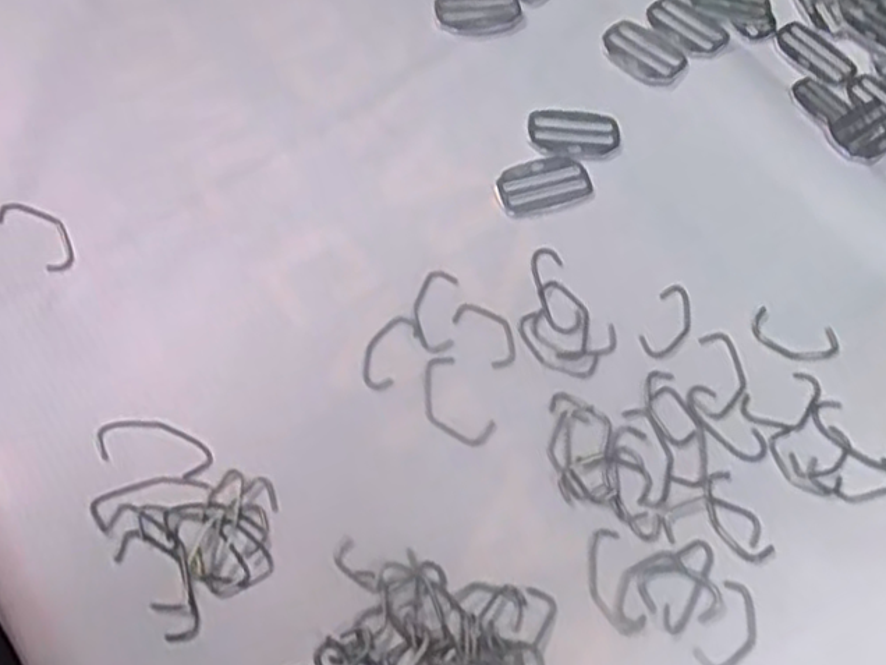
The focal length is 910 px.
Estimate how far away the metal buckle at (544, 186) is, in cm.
44.1
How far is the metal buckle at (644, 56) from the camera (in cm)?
48.4
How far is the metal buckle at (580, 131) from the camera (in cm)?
45.5
